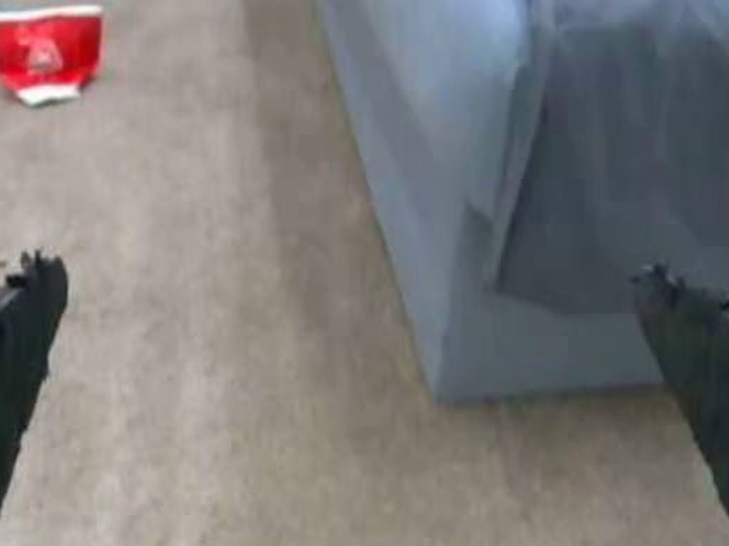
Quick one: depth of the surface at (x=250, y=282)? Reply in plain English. About 74.4 centimetres from the camera.
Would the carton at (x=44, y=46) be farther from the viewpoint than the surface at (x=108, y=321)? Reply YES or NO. YES.
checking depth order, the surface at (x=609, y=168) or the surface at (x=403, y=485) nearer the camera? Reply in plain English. The surface at (x=609, y=168) is closer.
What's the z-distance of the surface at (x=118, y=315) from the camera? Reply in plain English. 69.3 centimetres, roughly.
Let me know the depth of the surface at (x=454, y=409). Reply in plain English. Depth: 66.0 centimetres.
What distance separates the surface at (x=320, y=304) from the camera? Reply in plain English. 73.2 centimetres or so.
